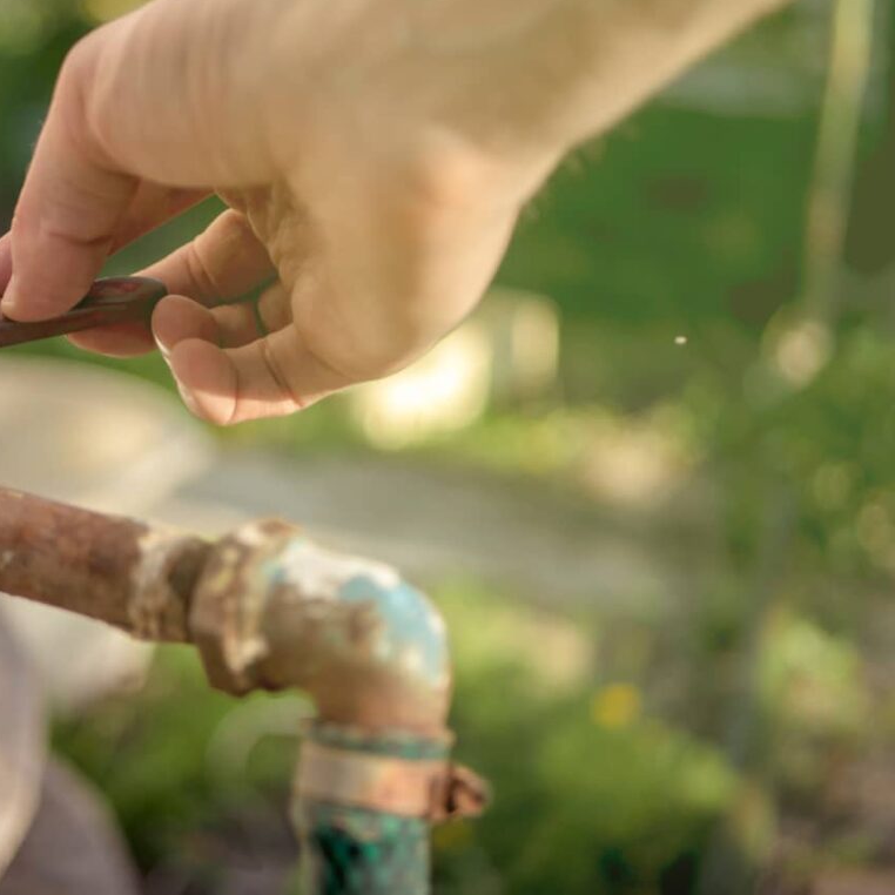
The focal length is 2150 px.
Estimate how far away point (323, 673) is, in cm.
47.0
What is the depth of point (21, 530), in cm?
47.2
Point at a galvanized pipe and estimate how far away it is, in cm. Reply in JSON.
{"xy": [36, 549], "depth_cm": 47.0}
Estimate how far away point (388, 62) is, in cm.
43.2
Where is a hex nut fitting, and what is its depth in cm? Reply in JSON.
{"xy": [236, 603], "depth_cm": 45.8}
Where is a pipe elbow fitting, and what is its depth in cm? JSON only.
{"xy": [323, 632], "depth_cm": 46.4}
